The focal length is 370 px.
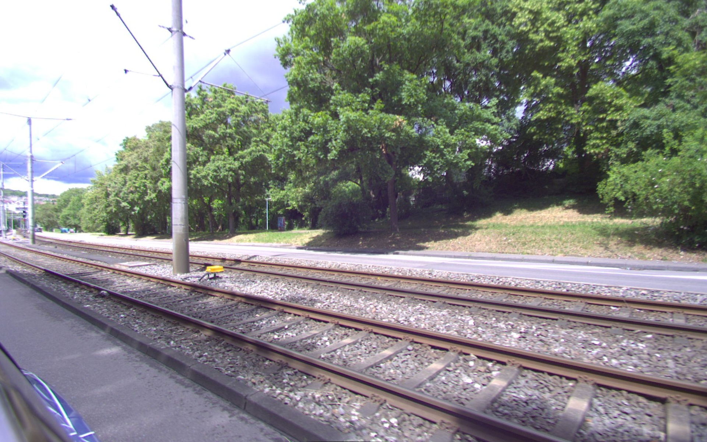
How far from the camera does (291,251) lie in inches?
838

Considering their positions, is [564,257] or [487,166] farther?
[487,166]

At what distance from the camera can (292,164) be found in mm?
17920

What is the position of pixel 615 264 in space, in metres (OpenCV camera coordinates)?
(8.41, 1.36, 11.54)

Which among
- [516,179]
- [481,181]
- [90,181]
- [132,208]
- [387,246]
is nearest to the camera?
[387,246]

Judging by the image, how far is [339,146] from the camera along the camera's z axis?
1772 cm

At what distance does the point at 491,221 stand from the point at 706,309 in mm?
18288

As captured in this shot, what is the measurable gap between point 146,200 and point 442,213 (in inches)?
1077

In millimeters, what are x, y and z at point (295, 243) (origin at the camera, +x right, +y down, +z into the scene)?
(-3530, 1515, 24467)

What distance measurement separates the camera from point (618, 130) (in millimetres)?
18232

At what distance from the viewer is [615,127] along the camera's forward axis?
18.5 m

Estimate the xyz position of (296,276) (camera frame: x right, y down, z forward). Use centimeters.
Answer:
(-152, 162, 1077)

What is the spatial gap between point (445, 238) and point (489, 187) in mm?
9986

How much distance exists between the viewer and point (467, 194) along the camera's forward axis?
82.2 feet

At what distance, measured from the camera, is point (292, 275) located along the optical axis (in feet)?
35.4

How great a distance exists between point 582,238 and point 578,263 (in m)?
2.94

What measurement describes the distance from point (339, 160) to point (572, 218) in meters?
14.0

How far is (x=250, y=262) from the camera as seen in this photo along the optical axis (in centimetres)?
1400

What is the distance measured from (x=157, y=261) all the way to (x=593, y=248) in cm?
1713

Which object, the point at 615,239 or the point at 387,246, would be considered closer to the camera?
the point at 615,239

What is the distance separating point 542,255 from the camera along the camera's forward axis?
14209 millimetres

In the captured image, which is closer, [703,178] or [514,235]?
[703,178]

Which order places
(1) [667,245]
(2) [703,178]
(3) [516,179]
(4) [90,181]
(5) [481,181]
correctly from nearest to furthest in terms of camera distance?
(2) [703,178]
(1) [667,245]
(5) [481,181]
(3) [516,179]
(4) [90,181]
